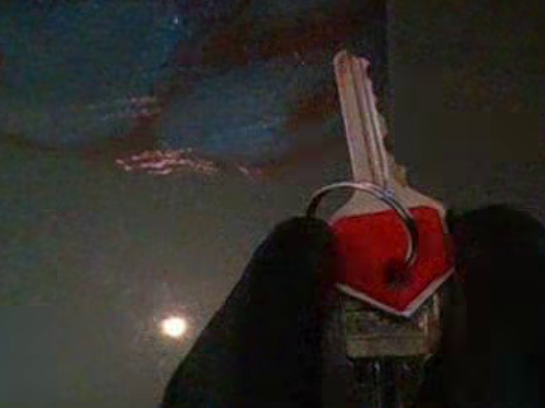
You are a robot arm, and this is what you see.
What depth would a depth sensor at the camera report for the spot at pixel <282, 259>? Tell me briefly.
Answer: Close to 8.4 centimeters.
How much distance separates the camera from the spot at pixel <526, 252>? Answer in a sentence.
Answer: That's 7.6 centimeters.
Taking 4 centimeters as the threshold, is the spot at pixel <405, 217> beyond it from the camera?
Answer: Yes.
Need the closer of the spot at pixel <387, 395> and the spot at pixel <529, 294> to the camera. Answer in a sentence.
Answer: The spot at pixel <529, 294> is closer to the camera.
distance from camera to the spot at pixel <544, 258>? Answer in a sentence.
Answer: It's 7.6 centimeters away.
Quick one: depth of the spot at pixel <423, 197>? Answer in a sentence.
Answer: I'd say 9.8 centimeters.
